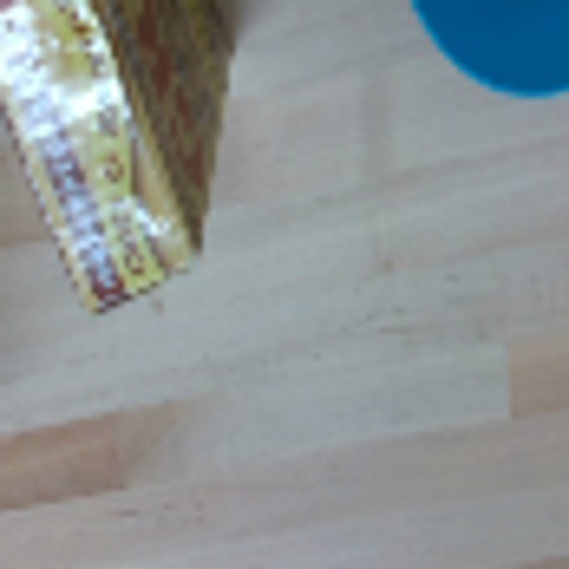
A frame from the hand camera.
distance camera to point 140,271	0.223 m
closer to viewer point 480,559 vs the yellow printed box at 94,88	the yellow printed box at 94,88
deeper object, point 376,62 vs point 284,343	point 284,343
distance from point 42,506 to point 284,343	0.152 m
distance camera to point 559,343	0.400 m
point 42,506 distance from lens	0.451 m
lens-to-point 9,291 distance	0.401 m
